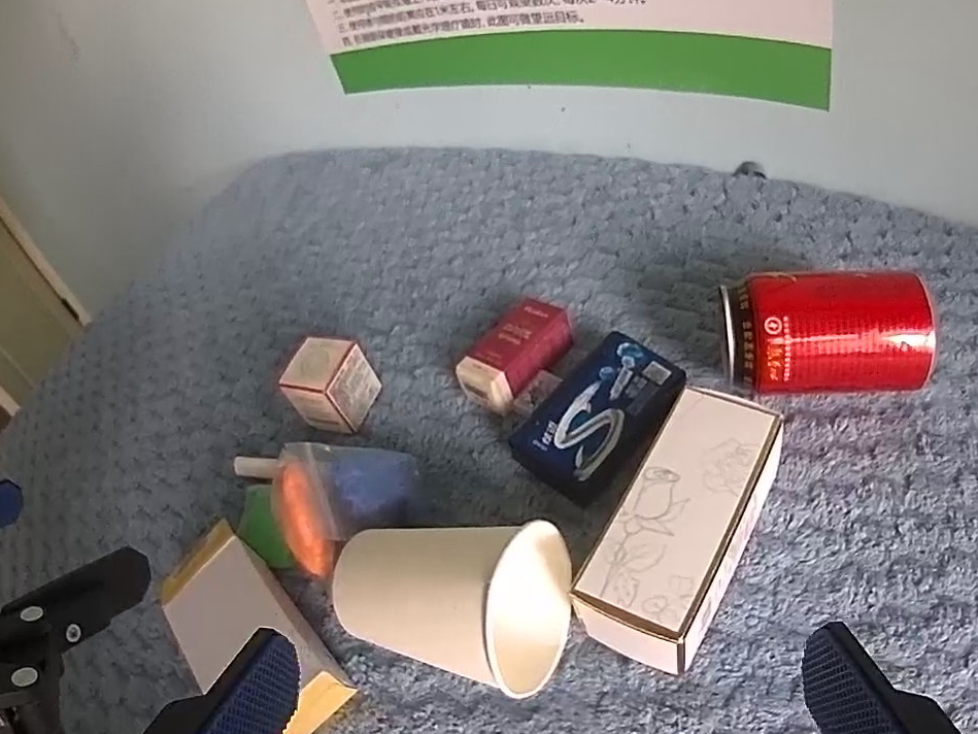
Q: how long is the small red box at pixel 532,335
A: 73 mm
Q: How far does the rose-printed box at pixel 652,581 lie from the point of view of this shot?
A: 232 mm
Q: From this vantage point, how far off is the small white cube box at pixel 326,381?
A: 343 mm
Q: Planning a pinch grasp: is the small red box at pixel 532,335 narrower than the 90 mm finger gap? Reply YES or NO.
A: YES
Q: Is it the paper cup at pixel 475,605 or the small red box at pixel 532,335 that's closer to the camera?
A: The paper cup
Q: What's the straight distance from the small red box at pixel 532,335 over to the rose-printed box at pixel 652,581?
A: 174 mm
